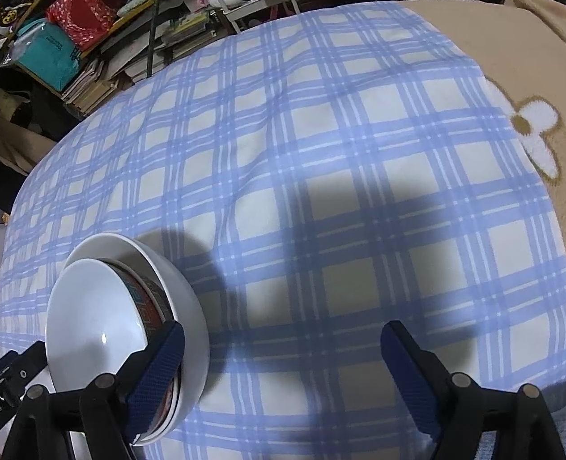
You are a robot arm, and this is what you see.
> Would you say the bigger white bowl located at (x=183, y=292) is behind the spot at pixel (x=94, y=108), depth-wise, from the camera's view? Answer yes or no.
No.
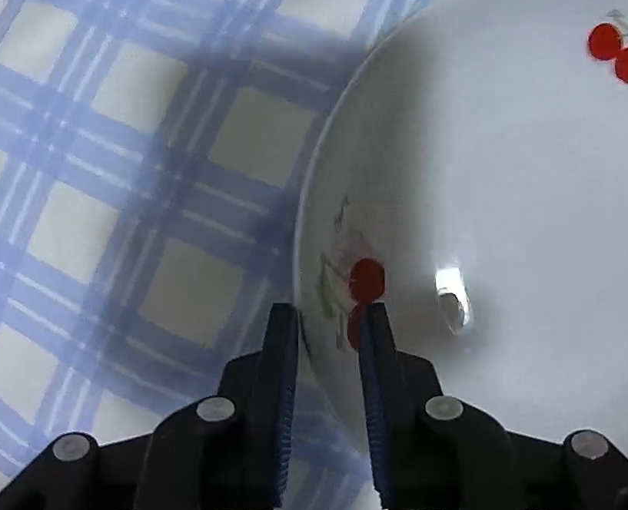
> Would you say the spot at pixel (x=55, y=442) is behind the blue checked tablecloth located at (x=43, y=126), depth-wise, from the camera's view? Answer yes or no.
No.
